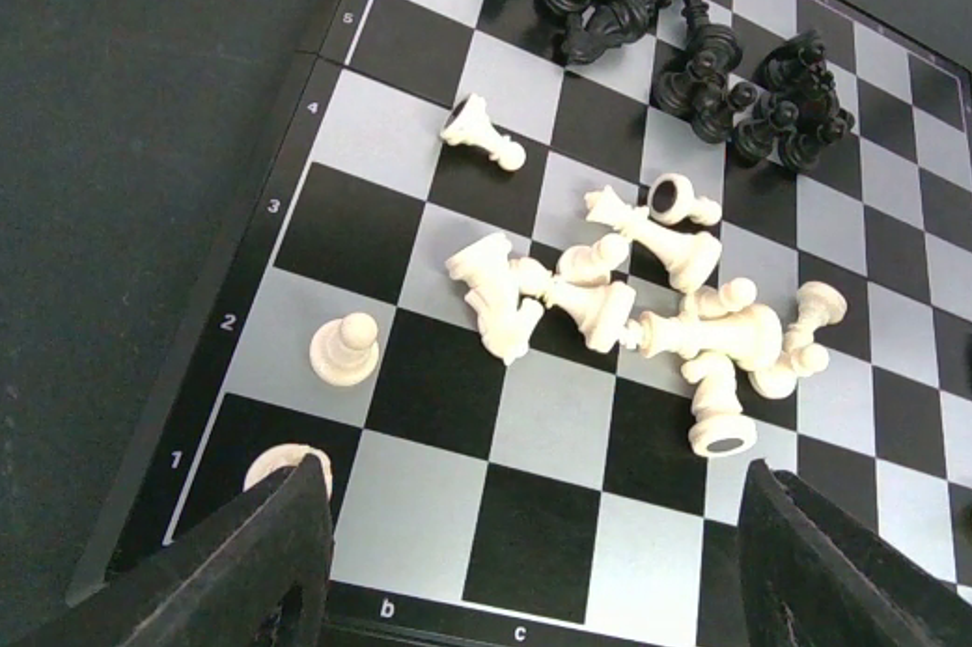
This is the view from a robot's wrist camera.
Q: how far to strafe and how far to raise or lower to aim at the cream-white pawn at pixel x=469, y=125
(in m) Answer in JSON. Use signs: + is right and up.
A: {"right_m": -0.020, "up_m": 0.016}
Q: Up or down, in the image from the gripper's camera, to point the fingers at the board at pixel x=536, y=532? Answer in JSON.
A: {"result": "down"}
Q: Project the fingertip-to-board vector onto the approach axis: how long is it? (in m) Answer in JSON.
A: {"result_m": 0.058}
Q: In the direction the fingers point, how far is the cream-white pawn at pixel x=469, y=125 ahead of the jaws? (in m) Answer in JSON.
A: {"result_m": 0.125}
